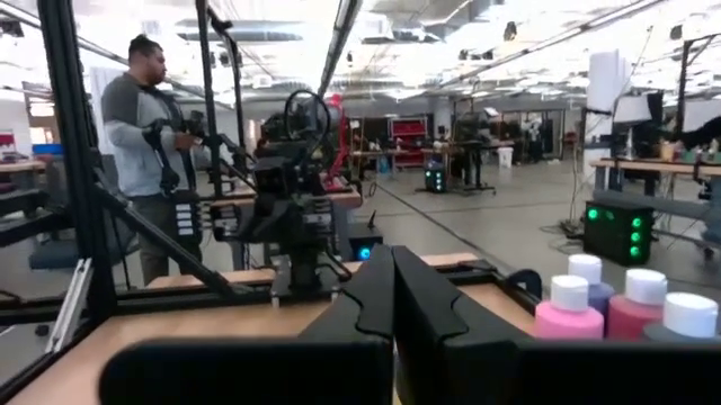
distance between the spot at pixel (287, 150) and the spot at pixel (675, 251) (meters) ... 3.88
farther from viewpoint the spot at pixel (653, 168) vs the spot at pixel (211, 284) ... spot at pixel (653, 168)
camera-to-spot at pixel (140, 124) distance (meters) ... 1.84
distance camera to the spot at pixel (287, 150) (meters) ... 0.57
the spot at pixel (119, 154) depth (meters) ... 1.82
